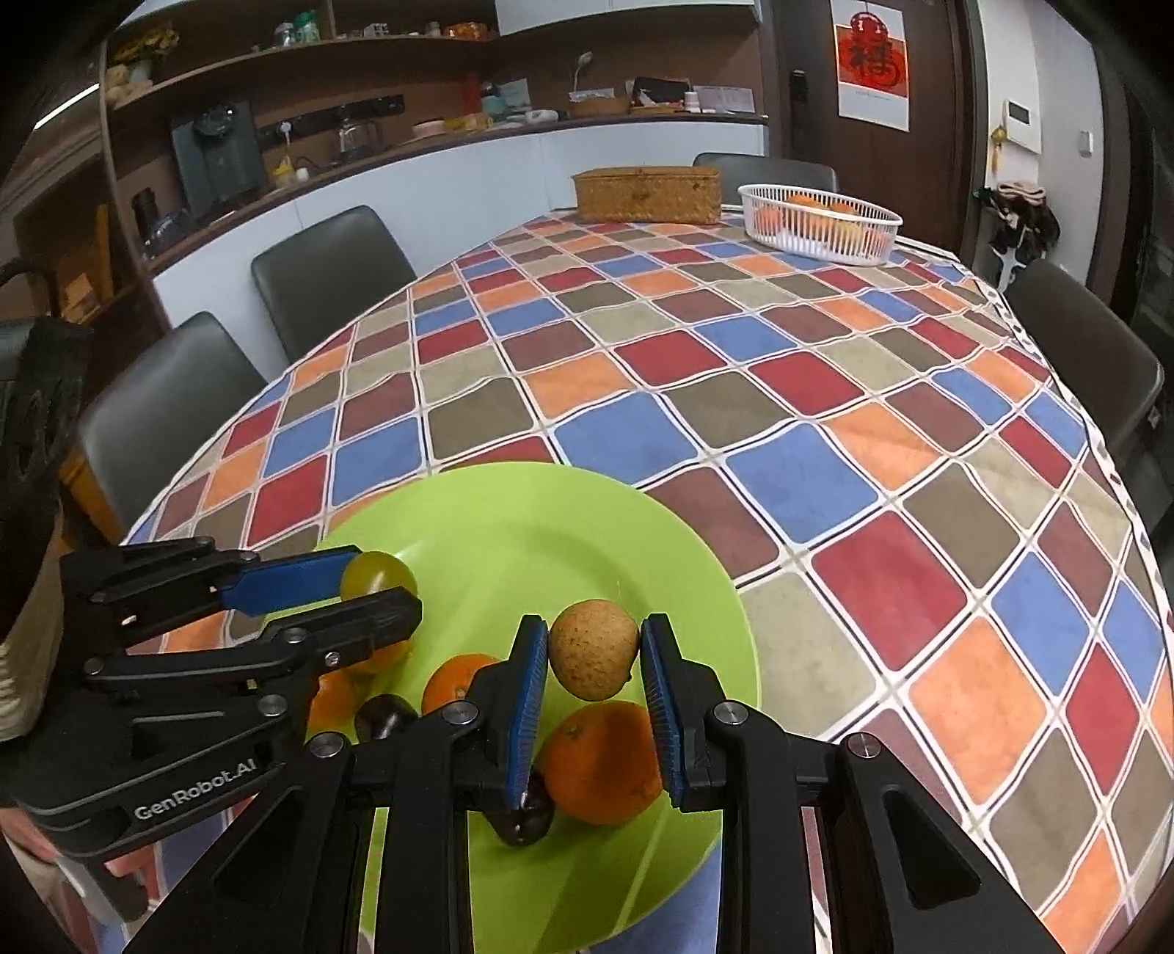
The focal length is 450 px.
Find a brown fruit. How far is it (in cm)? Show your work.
Location: (593, 634)
Edges: (549, 636), (633, 661)
Size in the image = √((633 − 549)² + (661 − 636)²) = 88 px
Physical size ≈ 2.3 cm
Depth = focal length × physical size ÷ size in the image = 450 × 2.3 ÷ 88 = 11.8 cm
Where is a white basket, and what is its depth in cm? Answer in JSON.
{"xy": [858, 236], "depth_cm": 46.5}
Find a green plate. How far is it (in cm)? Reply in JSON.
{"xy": [495, 541], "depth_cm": 20.9}
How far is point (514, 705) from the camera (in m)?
0.08
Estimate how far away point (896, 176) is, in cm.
125.5
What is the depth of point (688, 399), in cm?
28.3
